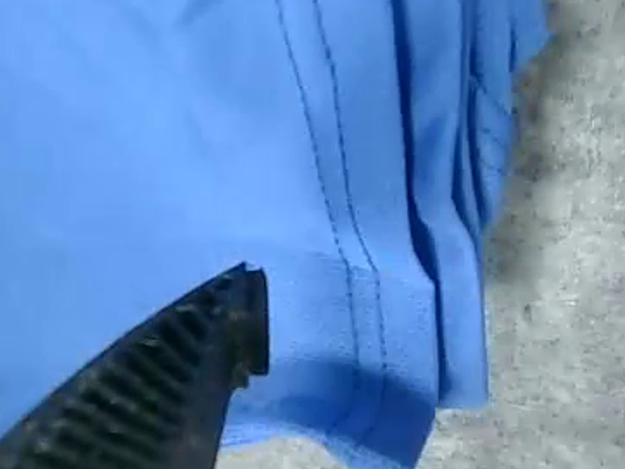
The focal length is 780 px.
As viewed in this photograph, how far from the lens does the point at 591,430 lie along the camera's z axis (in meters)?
0.20

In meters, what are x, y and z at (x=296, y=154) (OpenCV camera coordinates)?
(-0.003, -0.016, 0.153)

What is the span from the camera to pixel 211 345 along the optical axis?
4.47 inches

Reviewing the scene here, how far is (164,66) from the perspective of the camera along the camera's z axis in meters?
0.15

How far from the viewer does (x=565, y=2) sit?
0.14m

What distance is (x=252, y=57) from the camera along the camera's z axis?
14.5cm

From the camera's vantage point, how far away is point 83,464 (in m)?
0.09

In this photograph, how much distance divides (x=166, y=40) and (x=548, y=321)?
0.10 meters

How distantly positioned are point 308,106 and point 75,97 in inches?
1.95

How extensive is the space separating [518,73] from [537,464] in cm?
10.4

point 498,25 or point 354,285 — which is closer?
point 498,25

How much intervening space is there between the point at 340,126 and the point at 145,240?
2.14 inches

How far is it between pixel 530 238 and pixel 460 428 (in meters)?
0.06

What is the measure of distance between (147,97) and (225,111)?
17mm

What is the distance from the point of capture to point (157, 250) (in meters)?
0.17

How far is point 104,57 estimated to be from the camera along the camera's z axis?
153 mm

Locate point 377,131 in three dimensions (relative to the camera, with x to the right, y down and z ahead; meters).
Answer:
(0.012, -0.019, 0.145)

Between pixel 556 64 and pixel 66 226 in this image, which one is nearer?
pixel 556 64

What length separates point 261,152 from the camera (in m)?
0.15

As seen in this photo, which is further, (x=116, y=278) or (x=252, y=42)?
(x=116, y=278)

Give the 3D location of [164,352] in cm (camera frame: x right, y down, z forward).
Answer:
(-2.1, 1.6, 11.0)
